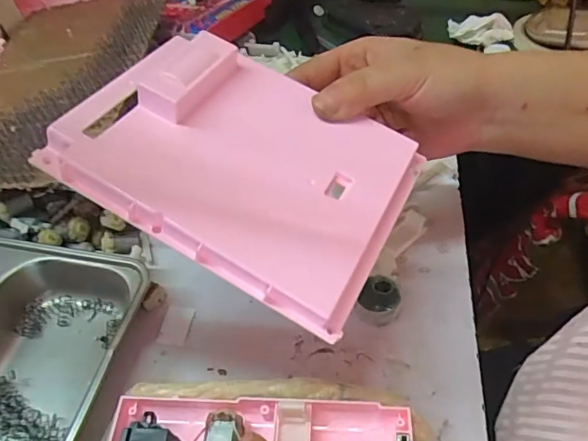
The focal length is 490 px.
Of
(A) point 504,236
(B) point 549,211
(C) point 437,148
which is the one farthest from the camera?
(A) point 504,236

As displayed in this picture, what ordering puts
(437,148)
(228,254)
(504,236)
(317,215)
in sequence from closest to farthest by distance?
(228,254) < (317,215) < (437,148) < (504,236)

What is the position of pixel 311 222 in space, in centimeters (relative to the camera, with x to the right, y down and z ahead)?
(0.8, 0.1, 23.0)

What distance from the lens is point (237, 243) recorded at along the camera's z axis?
0.213m

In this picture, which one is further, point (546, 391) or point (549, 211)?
point (549, 211)

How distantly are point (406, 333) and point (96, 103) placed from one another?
0.241 meters

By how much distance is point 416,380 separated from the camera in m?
0.317

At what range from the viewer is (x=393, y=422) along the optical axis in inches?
10.56

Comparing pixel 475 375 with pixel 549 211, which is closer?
pixel 475 375

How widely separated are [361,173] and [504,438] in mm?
209

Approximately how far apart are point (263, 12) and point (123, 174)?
1.400 feet

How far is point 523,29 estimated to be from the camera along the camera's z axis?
21.62 inches

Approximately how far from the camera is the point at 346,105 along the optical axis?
260 mm

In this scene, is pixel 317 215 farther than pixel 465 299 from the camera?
No

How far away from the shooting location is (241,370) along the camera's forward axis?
33.1cm

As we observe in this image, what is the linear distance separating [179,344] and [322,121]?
0.189 m

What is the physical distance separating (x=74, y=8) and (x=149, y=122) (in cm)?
35.9

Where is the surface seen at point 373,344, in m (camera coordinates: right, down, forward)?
(0.054, 0.084, 0.335)

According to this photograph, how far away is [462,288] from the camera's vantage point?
35.8cm

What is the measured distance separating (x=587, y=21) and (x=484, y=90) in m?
0.338

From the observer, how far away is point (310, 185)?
240 mm

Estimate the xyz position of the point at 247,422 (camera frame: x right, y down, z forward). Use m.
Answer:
(-0.027, 0.115, 0.281)

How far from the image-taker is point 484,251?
0.940 metres
